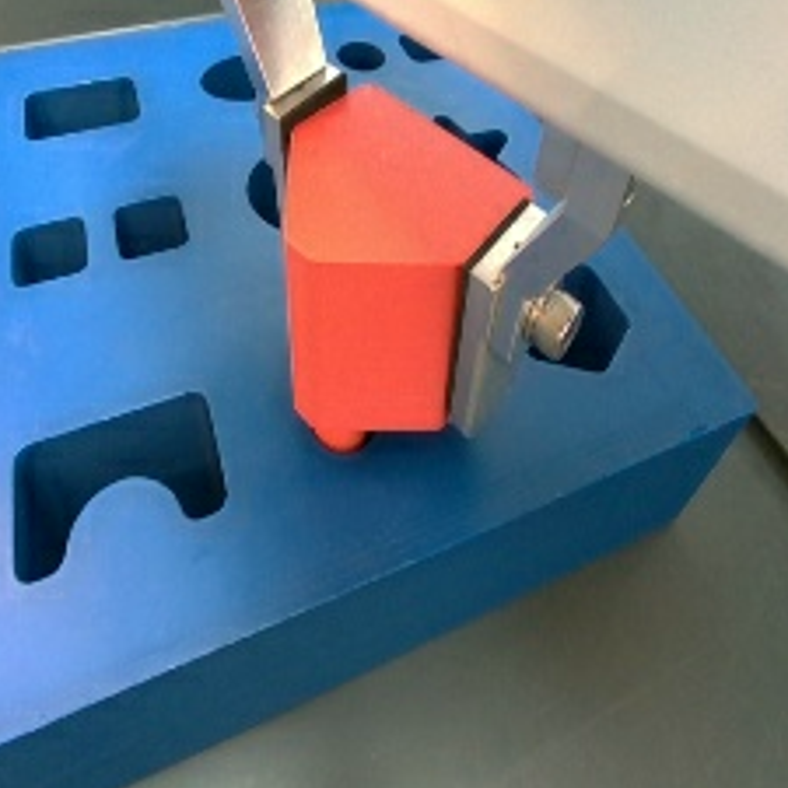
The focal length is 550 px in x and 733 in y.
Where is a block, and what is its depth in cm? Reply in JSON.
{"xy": [344, 562], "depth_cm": 13.2}
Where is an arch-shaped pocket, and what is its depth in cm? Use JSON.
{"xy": [117, 450], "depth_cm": 15.5}
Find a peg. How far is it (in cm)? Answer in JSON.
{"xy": [390, 292], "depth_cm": 11.2}
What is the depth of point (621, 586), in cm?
18.9
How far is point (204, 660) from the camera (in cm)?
12.2
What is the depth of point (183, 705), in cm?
13.2
